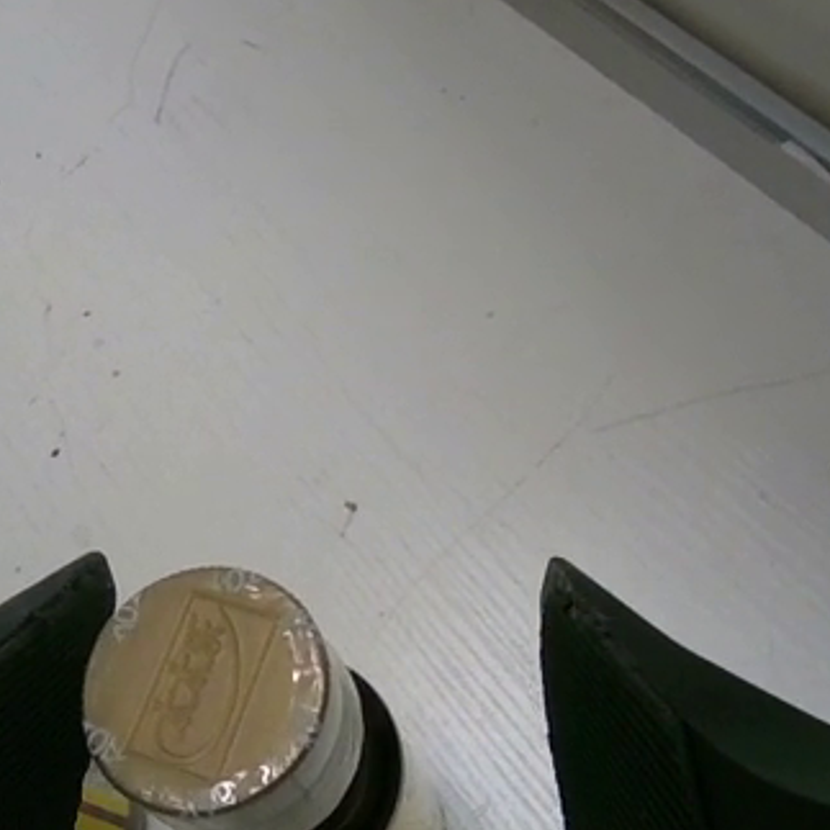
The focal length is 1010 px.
The camera depth at the brown embossed cap located at (219, 705) is 108 millimeters.
